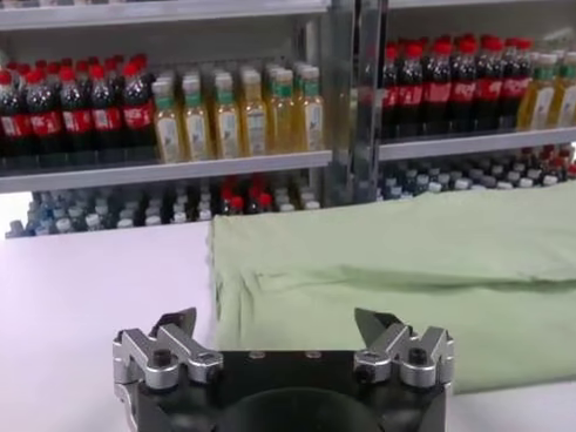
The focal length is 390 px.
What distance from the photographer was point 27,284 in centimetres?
34.0

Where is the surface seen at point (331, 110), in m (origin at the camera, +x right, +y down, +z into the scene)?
(0.105, -0.259, 0.975)

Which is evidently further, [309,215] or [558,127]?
[558,127]

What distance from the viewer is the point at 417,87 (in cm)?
101.0

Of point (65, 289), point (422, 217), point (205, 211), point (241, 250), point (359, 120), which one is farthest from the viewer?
point (205, 211)

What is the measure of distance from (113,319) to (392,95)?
0.896 m

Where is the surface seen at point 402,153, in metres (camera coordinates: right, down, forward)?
(0.295, -0.162, 1.035)

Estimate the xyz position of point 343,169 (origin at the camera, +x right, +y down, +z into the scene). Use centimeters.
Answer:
(13.1, -11.2, 95.9)

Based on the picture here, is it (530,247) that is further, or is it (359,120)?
(359,120)

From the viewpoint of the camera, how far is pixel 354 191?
0.958 metres

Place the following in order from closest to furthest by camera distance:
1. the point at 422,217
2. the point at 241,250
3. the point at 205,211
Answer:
the point at 241,250, the point at 422,217, the point at 205,211

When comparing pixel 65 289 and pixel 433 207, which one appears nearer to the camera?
pixel 65 289

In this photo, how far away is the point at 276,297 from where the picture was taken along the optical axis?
32.6 cm

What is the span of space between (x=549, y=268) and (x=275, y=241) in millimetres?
252

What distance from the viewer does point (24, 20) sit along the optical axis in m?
0.787

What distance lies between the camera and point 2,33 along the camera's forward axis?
1.016m

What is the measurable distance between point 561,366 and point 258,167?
2.591ft

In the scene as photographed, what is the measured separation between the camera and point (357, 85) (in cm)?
87.0

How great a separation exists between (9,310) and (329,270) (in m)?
0.281

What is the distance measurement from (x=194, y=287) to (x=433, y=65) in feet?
3.020

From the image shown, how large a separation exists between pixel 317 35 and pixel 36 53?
0.843m

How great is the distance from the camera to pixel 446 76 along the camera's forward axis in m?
1.017

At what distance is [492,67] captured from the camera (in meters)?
1.032
